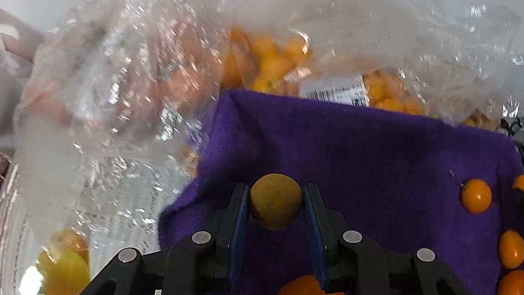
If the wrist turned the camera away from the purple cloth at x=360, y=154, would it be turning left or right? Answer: Left.
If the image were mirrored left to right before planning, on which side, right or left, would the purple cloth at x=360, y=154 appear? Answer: Left.
